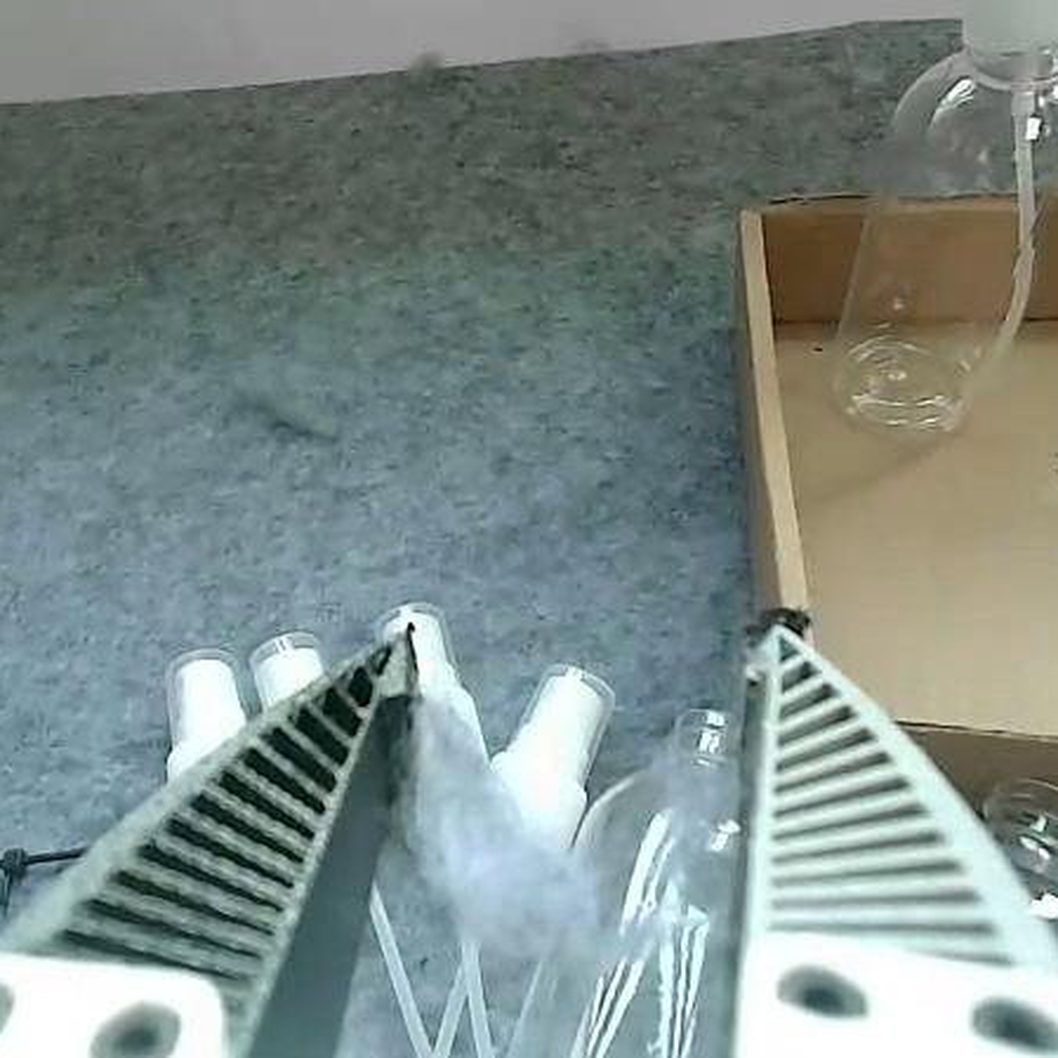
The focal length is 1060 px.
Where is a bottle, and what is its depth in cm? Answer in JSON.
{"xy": [997, 121], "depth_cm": 22.0}
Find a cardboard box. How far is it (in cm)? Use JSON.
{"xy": [997, 578], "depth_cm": 25.5}
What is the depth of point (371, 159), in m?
0.387
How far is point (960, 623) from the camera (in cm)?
24.9
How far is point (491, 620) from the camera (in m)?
0.264
